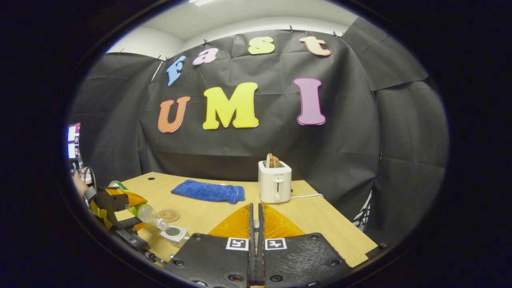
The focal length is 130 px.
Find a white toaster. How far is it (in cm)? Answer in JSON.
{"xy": [274, 177], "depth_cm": 47.9}
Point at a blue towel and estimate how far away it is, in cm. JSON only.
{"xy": [203, 191], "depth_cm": 59.3}
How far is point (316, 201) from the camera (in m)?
0.480
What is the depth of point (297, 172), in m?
0.730
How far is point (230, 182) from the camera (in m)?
0.800
